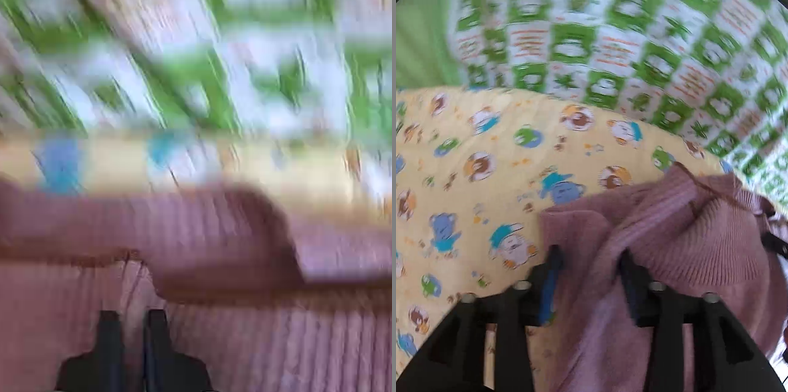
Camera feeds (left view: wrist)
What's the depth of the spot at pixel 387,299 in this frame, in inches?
4.6
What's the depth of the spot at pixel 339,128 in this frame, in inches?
6.4
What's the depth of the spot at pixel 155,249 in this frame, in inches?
6.0
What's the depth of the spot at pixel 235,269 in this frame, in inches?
5.5
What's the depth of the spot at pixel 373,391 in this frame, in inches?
4.0
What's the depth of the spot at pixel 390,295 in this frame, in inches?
4.6
